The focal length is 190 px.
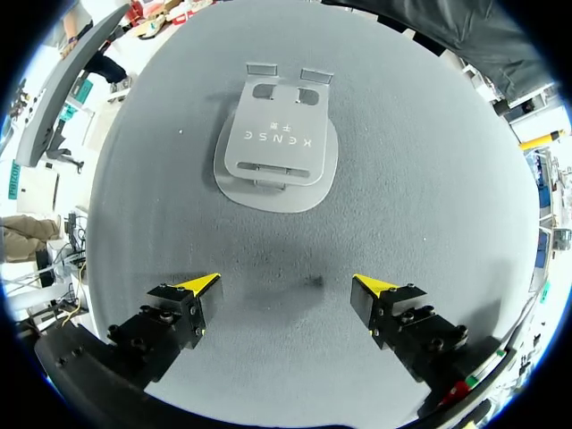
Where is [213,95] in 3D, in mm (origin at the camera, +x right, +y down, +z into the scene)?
(-60, -92, 123)

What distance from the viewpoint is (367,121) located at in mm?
129

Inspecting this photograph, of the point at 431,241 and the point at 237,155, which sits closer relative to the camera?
the point at 237,155

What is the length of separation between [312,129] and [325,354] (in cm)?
16.8

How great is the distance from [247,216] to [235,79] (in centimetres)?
11.3

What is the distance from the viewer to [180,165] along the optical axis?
118mm

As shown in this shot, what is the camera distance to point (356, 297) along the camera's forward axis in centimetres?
9.4

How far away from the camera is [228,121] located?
0.123 meters

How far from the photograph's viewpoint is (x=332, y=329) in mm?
120

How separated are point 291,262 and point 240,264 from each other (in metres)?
0.034

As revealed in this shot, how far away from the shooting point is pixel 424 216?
12.8cm

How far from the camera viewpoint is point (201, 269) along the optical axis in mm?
116

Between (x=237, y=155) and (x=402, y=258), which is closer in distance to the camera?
(x=237, y=155)

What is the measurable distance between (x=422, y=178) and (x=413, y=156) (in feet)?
0.065

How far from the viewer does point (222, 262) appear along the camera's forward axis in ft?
0.385

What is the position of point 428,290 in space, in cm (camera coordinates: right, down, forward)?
(13.0, 7.4, 12.6)

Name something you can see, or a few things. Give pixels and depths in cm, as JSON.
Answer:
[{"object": "silver metal phone stand", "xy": [278, 147], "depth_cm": 10.6}]

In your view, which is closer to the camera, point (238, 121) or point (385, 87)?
point (238, 121)
